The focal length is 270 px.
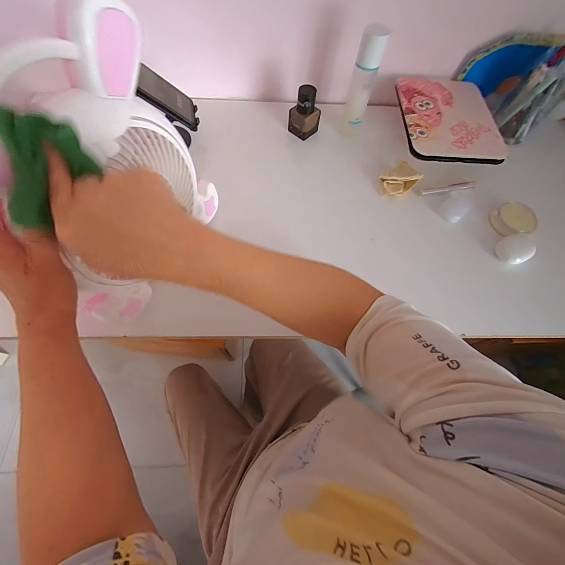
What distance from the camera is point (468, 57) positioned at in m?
0.539

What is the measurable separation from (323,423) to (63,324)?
0.978ft

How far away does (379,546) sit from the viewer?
6.35 inches

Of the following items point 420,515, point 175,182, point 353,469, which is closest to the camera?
point 420,515

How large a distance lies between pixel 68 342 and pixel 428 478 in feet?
1.046

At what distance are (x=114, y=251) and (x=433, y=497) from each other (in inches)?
10.63

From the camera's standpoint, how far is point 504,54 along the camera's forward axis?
0.563 m

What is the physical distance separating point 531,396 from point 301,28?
25.88 inches

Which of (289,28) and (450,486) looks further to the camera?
(289,28)

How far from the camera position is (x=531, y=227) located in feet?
1.615

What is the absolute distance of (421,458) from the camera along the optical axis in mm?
189

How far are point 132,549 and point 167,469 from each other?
82.0cm

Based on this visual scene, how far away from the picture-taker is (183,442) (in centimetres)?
55.6

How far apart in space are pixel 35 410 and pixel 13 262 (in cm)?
12.8

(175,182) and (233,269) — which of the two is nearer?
(233,269)

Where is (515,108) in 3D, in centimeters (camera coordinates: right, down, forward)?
(48.5, -36.2, 56.6)

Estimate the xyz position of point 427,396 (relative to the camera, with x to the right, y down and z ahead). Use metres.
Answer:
(0.107, 0.085, 0.201)

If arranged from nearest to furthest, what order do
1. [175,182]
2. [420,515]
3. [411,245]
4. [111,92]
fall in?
1. [420,515]
2. [111,92]
3. [175,182]
4. [411,245]

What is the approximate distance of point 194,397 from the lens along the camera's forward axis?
22.85 inches

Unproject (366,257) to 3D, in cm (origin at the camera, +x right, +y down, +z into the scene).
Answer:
(24.6, -7.4, 79.4)

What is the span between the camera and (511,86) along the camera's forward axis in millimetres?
564

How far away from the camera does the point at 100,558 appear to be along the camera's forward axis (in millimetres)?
219

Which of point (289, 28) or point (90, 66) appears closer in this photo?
point (90, 66)
